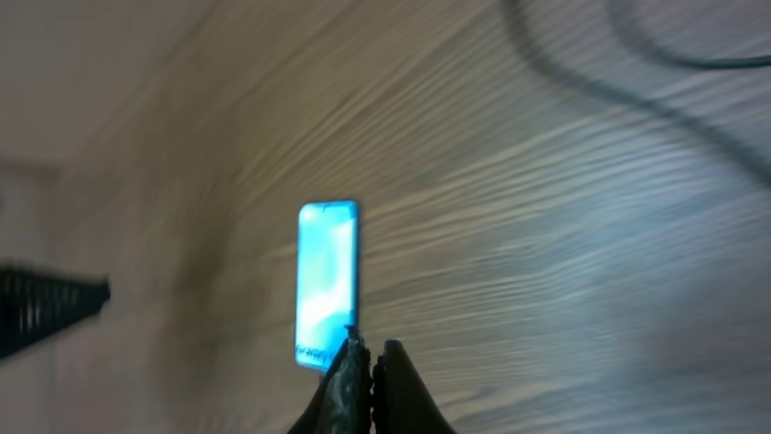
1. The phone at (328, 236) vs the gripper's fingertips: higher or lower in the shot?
higher
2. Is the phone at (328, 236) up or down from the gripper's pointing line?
down
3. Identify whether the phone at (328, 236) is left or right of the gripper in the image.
left
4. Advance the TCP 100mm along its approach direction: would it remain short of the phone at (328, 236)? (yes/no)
yes
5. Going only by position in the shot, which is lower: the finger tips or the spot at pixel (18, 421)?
the spot at pixel (18, 421)
